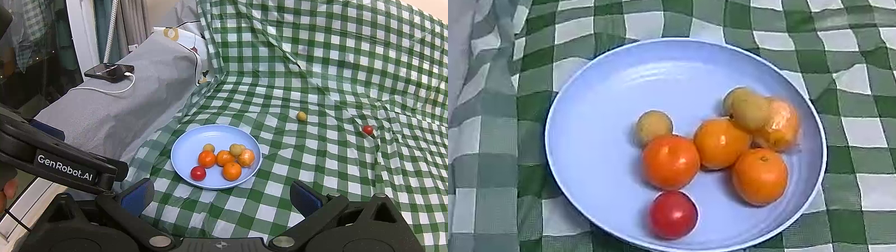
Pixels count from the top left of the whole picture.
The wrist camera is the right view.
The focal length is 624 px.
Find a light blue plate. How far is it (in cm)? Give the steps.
Position in the image: (602, 110)
Endpoints: (545, 147), (826, 147)
Size in pixels = 826 - 545 = 281 px
Physical size: about 19.8 cm
Depth = focal length * physical size / size in pixels = 624 * 19.8 / 281 = 44.0 cm
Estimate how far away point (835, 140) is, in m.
0.444
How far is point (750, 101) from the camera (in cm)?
43.6
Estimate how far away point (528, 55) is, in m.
0.498
